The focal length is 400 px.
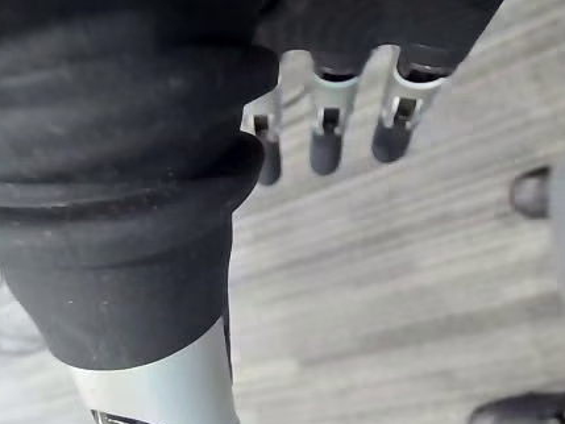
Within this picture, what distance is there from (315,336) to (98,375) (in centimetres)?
57.7

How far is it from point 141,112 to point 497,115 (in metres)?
0.604

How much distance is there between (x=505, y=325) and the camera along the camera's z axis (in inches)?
20.36

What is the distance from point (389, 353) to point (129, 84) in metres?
0.593

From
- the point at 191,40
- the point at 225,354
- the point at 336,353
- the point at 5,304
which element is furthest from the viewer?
the point at 5,304

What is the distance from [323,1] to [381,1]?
0.016 metres

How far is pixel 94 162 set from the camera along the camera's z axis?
2.05 inches

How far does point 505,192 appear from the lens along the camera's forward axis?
53.9 centimetres

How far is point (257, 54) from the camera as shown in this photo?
61 millimetres

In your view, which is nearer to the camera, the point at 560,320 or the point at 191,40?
the point at 191,40

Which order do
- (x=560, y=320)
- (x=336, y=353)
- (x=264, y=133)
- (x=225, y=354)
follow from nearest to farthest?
(x=225, y=354)
(x=264, y=133)
(x=560, y=320)
(x=336, y=353)

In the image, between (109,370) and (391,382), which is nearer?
(109,370)

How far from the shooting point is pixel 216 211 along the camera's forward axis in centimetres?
6.5

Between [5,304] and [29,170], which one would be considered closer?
[29,170]

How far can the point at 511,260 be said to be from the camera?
52.3 cm

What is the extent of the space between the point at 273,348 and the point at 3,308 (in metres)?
0.677

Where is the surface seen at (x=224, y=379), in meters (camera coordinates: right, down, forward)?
(-0.012, 0.035, 0.084)

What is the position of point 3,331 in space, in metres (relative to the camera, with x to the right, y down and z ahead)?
(-0.629, 0.269, 0.916)

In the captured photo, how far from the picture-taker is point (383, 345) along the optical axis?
0.575 m

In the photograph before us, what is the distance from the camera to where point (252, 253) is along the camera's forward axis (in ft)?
2.196

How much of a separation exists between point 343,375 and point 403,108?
0.523m

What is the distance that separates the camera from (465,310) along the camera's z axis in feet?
1.759

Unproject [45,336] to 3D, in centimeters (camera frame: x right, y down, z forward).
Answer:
(-4.1, 2.2, 7.0)
